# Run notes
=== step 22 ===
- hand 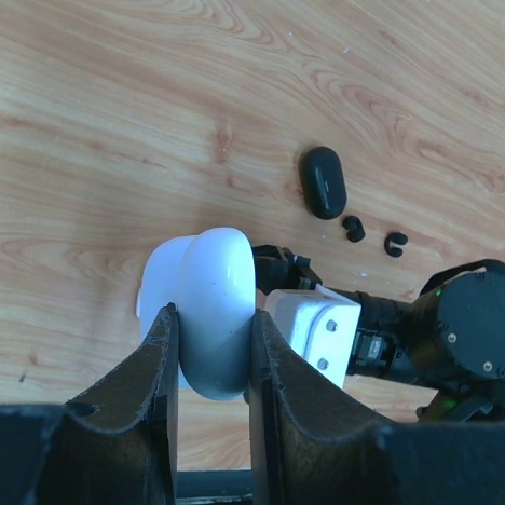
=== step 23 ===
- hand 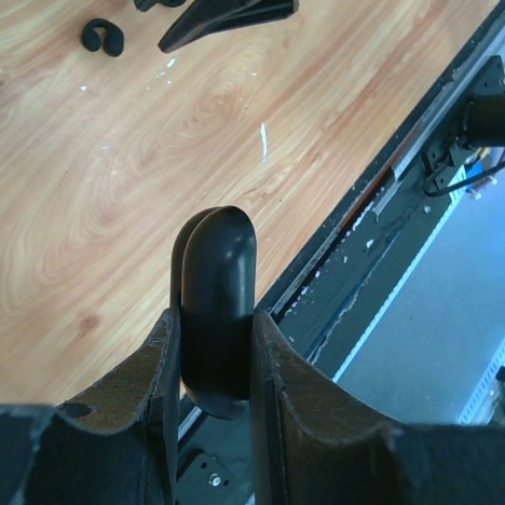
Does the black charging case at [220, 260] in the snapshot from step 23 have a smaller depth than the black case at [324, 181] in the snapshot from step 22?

yes

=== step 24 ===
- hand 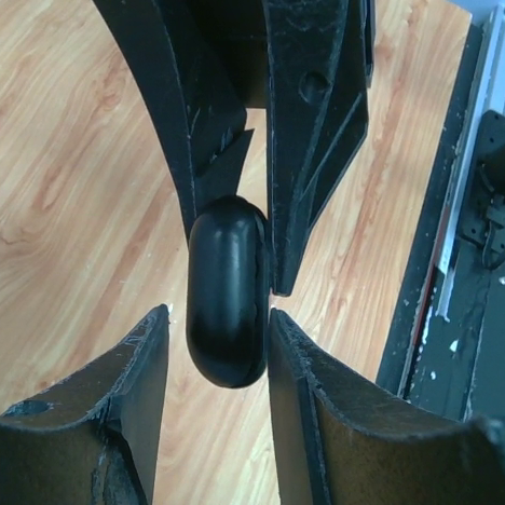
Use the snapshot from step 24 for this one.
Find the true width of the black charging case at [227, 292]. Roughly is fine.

approximately 3 cm

